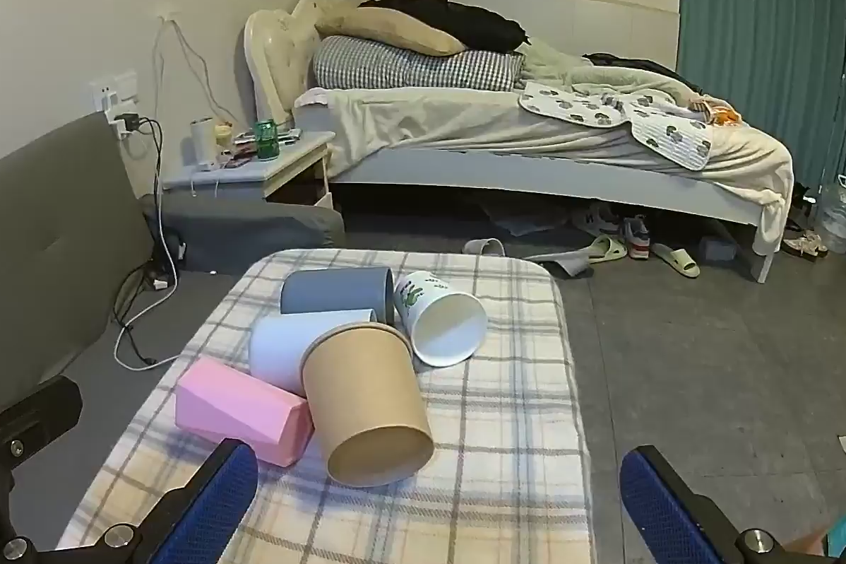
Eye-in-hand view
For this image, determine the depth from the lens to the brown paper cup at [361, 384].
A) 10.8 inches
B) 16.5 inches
A) 10.8 inches
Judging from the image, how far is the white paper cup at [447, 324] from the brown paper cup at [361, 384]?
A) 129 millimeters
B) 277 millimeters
A) 129 millimeters
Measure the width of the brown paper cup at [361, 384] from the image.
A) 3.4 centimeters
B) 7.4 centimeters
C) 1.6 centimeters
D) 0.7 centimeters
B) 7.4 centimeters
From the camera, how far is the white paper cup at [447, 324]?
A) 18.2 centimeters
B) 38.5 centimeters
B) 38.5 centimeters
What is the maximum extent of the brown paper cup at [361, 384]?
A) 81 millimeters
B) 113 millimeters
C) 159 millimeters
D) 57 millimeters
B) 113 millimeters
